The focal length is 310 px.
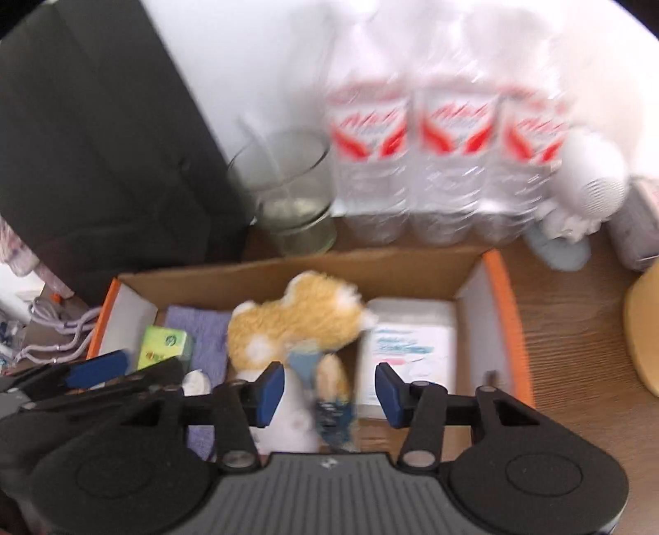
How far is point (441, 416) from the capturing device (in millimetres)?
75

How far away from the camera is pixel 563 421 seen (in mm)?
178

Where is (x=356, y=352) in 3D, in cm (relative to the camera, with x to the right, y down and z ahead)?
(1.9, 4.2, 22.8)

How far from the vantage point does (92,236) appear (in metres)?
0.211

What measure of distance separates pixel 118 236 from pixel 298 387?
190 mm

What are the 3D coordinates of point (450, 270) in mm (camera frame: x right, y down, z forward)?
(86, -18, 208)

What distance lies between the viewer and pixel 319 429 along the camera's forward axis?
6.92 inches

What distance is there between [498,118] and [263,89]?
0.597 feet

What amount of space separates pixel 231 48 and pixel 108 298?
24.0 centimetres

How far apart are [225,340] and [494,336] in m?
0.212

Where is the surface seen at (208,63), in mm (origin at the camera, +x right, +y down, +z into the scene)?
(-98, -187, 179)

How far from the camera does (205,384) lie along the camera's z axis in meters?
0.236

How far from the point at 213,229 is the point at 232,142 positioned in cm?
8.6

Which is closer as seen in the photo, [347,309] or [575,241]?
[347,309]

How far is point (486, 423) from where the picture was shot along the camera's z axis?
0.067m

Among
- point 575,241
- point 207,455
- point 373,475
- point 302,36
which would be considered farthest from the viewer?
point 575,241

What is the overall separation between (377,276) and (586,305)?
0.698 feet

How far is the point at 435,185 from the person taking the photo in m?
0.216

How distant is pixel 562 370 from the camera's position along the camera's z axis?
19.8cm

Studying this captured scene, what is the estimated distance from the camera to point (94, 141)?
0.394 feet

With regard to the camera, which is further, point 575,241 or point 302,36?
point 575,241

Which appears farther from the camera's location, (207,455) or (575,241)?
(575,241)

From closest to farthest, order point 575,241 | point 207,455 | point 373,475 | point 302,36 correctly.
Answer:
point 373,475, point 302,36, point 207,455, point 575,241
